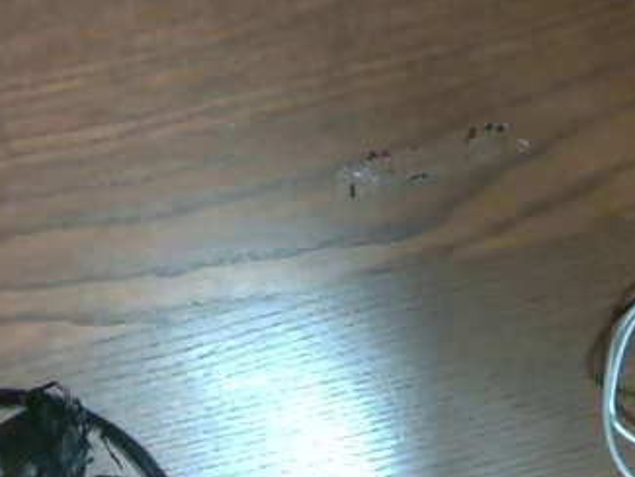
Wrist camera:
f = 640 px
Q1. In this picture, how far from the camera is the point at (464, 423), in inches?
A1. Roughly 11.7 inches.

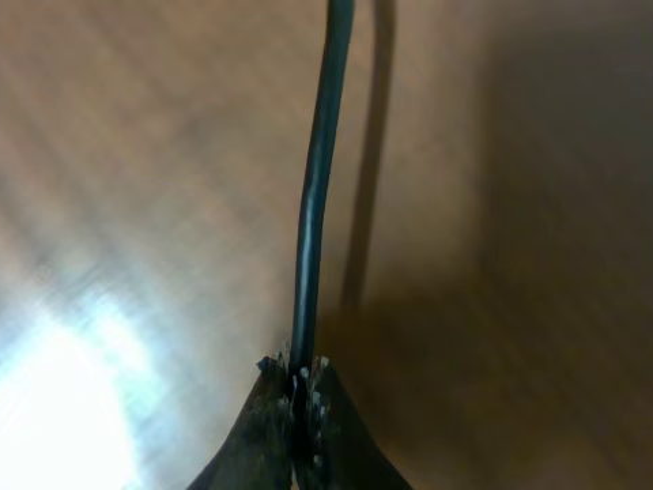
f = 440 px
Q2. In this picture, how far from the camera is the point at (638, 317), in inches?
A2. Roughly 4.5 inches.

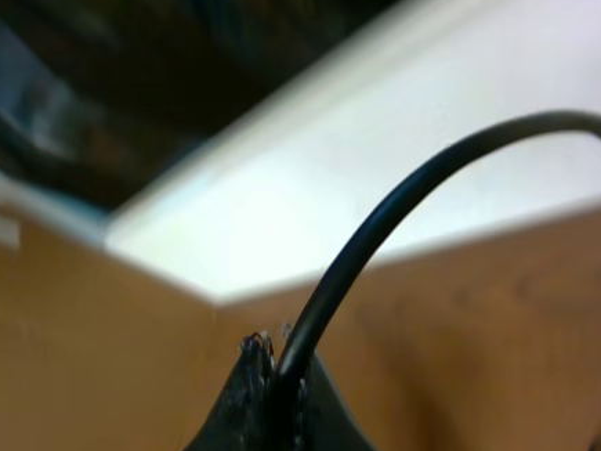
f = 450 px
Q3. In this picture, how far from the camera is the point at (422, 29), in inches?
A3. Roughly 18.1 inches.

